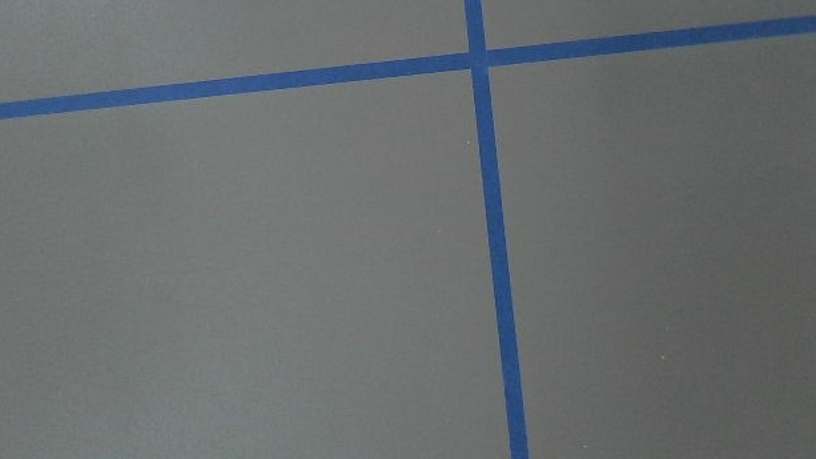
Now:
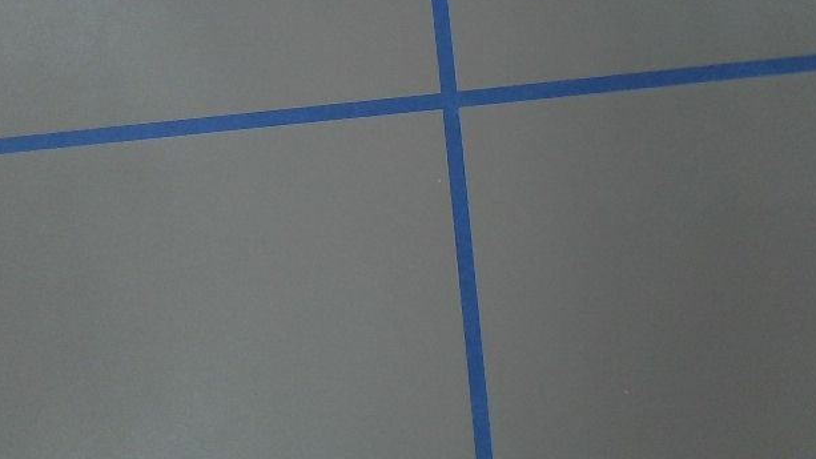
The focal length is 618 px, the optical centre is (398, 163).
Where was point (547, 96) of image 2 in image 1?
[580, 55]
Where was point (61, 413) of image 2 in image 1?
[77, 383]
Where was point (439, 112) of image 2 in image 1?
[467, 72]
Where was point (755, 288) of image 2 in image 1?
[797, 253]
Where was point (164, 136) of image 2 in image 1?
[182, 98]
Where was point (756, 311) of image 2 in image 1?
[798, 277]
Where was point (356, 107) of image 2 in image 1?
[380, 67]
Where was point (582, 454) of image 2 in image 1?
[616, 425]
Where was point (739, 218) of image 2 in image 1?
[780, 181]
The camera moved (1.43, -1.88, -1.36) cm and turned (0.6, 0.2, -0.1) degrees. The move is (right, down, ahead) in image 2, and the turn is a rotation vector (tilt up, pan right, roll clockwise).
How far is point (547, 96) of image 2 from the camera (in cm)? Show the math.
Same point in image 1: (580, 55)
Lens distortion: small
Without the rotation = (580, 55) rotated by (-0.6, -0.2, 0.1) degrees = (578, 62)
Parallax in y = 62 - 96 = -34 px
Pixels from centre = 62 - 163 = -101 px
Depth = (focal length * move down - pixels from centre * move ahead) / parallax = (618 * (-1.88) - (-101) * (-1.36)) / (-34) = (-1161.84 - 137.36) / (-34) = -1299.2 / (-34) = 38.2 cm
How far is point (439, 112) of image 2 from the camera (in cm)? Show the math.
Same point in image 1: (467, 72)
Lens distortion: small
Without the rotation = (467, 72) rotated by (-0.6, -0.2, 0.1) degrees = (465, 79)
Parallax in y = 79 - 112 = -33 px
Pixels from centre = 79 - 163 = -84 px
Depth = (focal length * move down - pixels from centre * move ahead) / parallax = (618 * (-1.88) - (-84) * (-1.36)) / (-33) = (-1161.84 - 114.24) / (-33) = -1276.08 / (-33) = 38.7 cm
